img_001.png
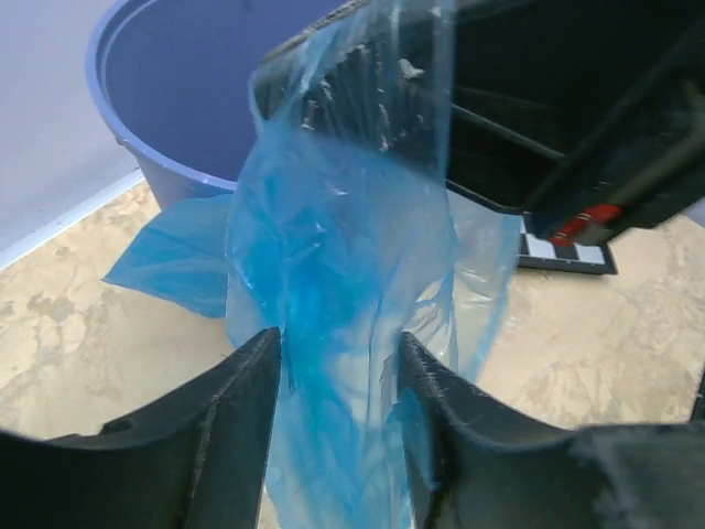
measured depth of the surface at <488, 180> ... 11.8 cm
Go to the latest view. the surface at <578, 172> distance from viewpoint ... 10.2 cm
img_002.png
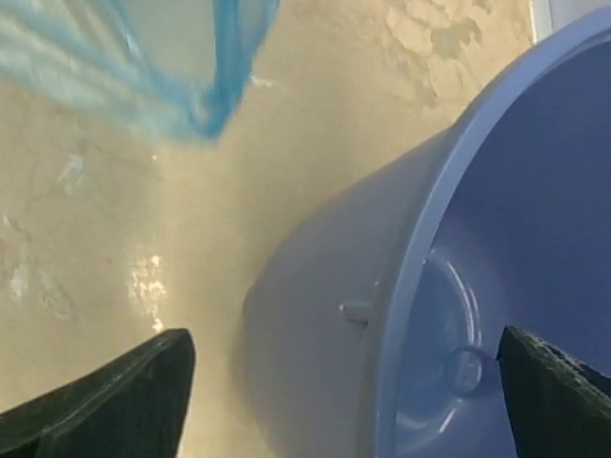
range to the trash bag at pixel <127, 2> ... 39.5 cm
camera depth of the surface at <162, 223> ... 38.8 cm
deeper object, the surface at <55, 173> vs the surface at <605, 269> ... the surface at <55, 173>
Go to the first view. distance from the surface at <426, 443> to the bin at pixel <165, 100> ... 36.0 cm
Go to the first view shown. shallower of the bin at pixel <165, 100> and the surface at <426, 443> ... the surface at <426, 443>
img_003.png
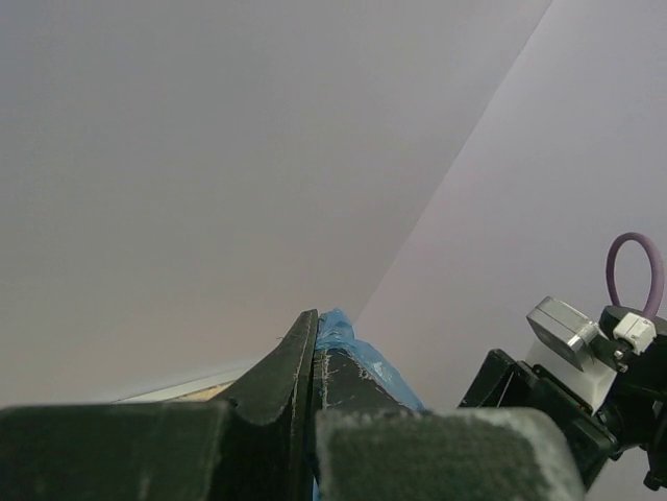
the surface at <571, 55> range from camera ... 69.3 cm
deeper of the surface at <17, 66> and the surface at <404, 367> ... the surface at <404, 367>
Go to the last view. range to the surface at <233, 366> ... 79.8 cm
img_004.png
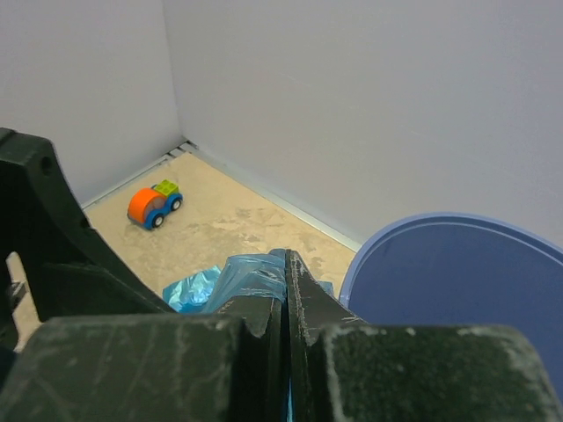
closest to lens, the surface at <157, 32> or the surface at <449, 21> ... the surface at <449, 21>
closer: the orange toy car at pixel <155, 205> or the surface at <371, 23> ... the surface at <371, 23>
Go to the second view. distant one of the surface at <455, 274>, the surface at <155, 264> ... the surface at <455, 274>
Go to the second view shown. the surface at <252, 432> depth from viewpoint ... 39.0 cm
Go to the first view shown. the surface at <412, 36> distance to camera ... 9.1 cm
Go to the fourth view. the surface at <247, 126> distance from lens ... 67.7 cm
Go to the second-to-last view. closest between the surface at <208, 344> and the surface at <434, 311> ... the surface at <208, 344>
